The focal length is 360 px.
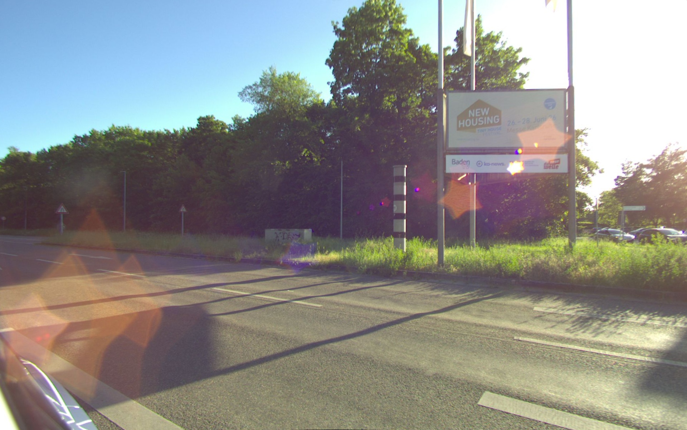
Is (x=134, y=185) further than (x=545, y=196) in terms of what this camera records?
Yes

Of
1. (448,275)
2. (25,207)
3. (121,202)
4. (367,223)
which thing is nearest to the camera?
(448,275)

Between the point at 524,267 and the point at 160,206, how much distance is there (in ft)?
151

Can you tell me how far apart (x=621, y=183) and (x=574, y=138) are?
65.4 m

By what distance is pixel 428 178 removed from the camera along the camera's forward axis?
88.0 ft

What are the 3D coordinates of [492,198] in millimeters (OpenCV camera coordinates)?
(13020, -1247, 30104)

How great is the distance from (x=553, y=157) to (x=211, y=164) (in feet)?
128

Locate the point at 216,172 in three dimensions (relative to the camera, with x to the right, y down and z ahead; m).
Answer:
(-14.62, -4.76, 42.84)

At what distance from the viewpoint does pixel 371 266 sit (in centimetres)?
988

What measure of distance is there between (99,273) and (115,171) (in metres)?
47.7

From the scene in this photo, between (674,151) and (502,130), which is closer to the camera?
(502,130)

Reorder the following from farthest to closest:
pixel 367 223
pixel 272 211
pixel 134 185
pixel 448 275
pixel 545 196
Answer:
pixel 134 185, pixel 272 211, pixel 367 223, pixel 545 196, pixel 448 275

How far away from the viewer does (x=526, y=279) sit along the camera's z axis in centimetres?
749

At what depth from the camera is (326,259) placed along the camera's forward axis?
10868 millimetres

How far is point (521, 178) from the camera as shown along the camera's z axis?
10.3 meters

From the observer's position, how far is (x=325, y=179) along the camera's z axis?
3332 centimetres

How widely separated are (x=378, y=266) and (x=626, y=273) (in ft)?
17.0

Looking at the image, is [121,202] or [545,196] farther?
[121,202]

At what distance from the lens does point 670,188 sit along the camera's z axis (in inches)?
2227

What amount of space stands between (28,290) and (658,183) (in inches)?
3056

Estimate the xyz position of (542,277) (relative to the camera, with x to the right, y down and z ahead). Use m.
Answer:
(4.32, 1.31, 7.52)

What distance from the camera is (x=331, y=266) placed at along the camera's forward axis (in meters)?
10.4

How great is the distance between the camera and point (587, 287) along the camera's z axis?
22.2 ft
